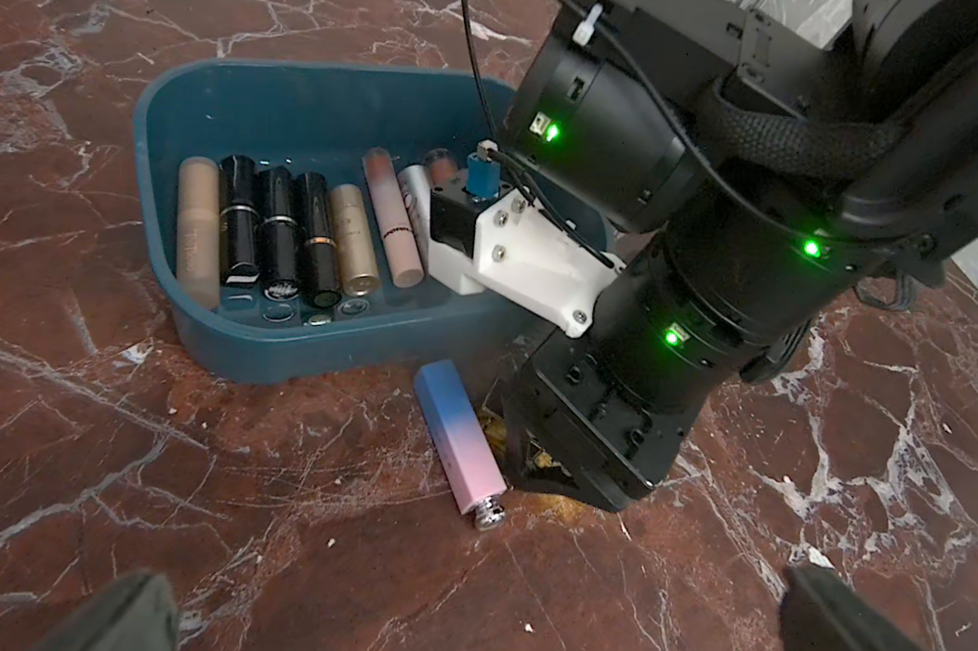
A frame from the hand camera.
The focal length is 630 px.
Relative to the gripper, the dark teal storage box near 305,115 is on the left.
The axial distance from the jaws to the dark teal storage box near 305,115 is 31 cm.
